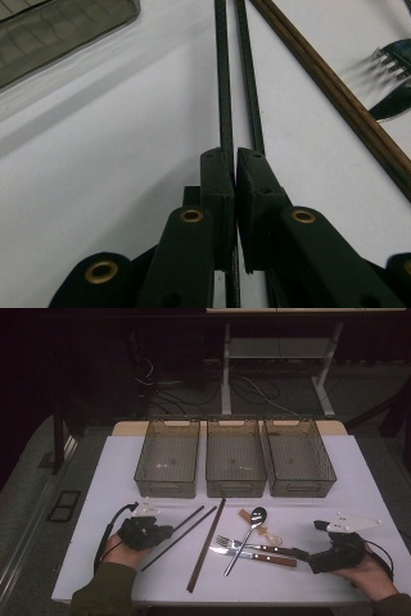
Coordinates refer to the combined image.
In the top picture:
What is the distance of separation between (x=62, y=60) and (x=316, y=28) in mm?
158

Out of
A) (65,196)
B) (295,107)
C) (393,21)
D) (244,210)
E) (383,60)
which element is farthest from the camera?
(393,21)

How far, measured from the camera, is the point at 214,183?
8.4 centimetres

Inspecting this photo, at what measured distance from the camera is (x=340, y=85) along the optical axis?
160 mm

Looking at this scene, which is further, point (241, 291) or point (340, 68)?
point (340, 68)

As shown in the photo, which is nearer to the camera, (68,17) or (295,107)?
(68,17)

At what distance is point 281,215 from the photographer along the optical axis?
7.2cm

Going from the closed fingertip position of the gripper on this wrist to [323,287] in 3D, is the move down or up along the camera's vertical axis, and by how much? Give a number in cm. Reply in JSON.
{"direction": "down", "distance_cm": 1.7}

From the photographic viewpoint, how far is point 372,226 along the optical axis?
0.132 metres

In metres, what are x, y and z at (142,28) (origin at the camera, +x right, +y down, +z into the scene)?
(-0.037, -0.075, 0.167)

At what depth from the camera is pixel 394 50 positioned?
7.06 inches

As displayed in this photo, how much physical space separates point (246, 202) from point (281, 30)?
0.135 meters

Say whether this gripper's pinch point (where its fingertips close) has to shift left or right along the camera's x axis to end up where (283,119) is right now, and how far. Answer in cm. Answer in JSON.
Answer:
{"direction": "right", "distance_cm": 3.3}

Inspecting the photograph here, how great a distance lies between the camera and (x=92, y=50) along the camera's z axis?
0.156m

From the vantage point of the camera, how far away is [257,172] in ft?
0.285

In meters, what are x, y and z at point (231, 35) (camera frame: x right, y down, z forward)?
(0.016, -0.074, 0.172)

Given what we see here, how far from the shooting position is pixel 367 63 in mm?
175

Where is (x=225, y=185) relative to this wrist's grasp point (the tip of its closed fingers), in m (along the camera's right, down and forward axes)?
(-0.004, 0.002, -0.031)

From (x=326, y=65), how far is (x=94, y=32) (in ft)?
0.442

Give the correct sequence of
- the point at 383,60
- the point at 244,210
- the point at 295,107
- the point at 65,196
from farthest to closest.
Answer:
the point at 383,60
the point at 295,107
the point at 65,196
the point at 244,210

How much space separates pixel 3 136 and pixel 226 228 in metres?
0.116

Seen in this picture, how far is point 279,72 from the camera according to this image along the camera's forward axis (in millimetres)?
165

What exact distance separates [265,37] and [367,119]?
7.8 centimetres

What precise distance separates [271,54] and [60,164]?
13.3 cm

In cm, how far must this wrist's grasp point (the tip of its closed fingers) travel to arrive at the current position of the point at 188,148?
3.2

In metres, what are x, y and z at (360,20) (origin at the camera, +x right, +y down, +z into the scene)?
(0.108, -0.094, 0.193)
